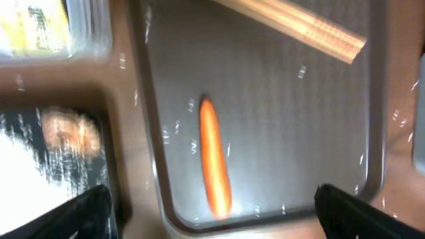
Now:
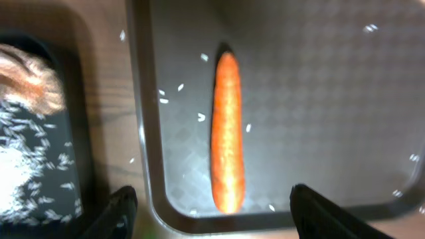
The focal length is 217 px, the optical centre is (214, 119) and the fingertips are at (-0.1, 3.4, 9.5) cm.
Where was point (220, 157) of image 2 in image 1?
[209, 173]
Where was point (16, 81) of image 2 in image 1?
[71, 134]
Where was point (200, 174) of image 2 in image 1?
[197, 188]
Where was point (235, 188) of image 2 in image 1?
[223, 194]
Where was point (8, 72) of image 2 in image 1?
[66, 128]
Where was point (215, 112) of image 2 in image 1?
[202, 141]
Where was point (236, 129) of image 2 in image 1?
[218, 151]
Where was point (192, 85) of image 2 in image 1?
[185, 123]
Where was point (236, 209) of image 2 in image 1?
[226, 210]
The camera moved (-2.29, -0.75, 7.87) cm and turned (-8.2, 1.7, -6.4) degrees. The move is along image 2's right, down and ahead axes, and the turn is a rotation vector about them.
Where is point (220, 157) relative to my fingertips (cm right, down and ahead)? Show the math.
In image 1: (209, 173)
Lens distortion: small
With the camera's turn undone = (209, 173) rotated by (8.2, -1.7, 6.4) degrees = (199, 140)
Disparity in x = 199 - 220 = -21 px
Pixels from centre = 199 - 214 = -15 px
Depth = (focal length * move right - pixels from centre * move ahead) / disparity = (217 * (-2.29) - (-15) * 7.87) / (-21) = (-496.93 - (-118.05)) / (-21) = -378.88 / (-21) = 18.0 cm
Right of the camera = (x - centre x) * depth / focal length = (220 - 214) * 18.0 / 217 = 0.5 cm
Down from the camera = (y - centre y) * depth / focal length = (157 - 119) * 18.0 / 217 = 3.2 cm
Offset = (right, down, depth) - fingertips = (0.5, 3.2, 18.0) - (-0.1, 3.4, 9.5) = (0.6, -0.2, 8.5) cm
Would the fingertips close on that exact spot? no
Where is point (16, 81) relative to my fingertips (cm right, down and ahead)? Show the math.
In image 1: (71, 134)
Lens distortion: small
With the camera's turn undone = (71, 134) rotated by (8.2, -1.7, 6.4) degrees = (62, 86)
Disparity in x = 62 - 16 = 46 px
Pixels from centre = 62 - 214 = -152 px
Depth = (focal length * move right - pixels from centre * move ahead) / disparity = (217 * (-2.29) - (-152) * 7.87) / 46 = (-496.93 - (-1196.24)) / 46 = 699.31 / 46 = 15.2 cm
Right of the camera ≈ -14.1 cm
Down from the camera ≈ -2.8 cm
Offset = (right, down, depth) - fingertips = (-14.1, -2.8, 15.2) - (-0.1, 3.4, 9.5) = (-14.0, -6.2, 5.7) cm
Would the fingertips close on that exact spot? no
